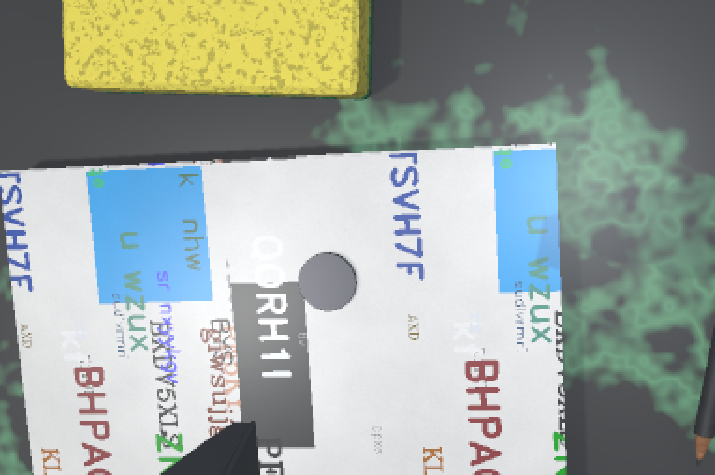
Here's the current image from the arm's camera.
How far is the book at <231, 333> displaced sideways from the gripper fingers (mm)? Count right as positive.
-96

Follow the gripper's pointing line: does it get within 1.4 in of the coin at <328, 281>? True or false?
False.

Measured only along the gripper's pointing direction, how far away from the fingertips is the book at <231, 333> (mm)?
120

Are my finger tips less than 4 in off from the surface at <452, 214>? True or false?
False.

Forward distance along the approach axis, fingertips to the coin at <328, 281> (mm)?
120

